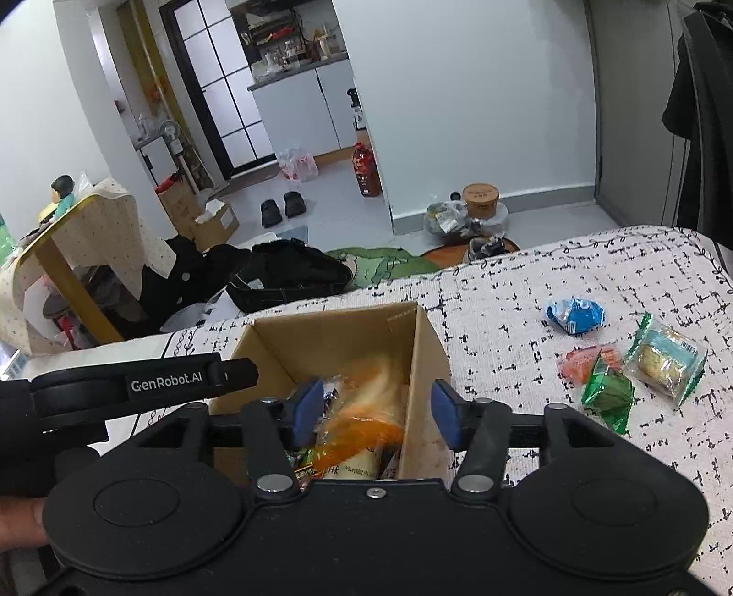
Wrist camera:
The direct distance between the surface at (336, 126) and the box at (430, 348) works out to 2405 millimeters.
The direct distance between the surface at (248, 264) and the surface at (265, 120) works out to 1693 millimeters.
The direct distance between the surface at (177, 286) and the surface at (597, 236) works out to 1447 millimeters.
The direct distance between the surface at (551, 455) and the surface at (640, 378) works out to 261 millimeters.
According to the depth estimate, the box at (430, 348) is 239 millimeters from the camera.
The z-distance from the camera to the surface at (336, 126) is 2232 millimeters.
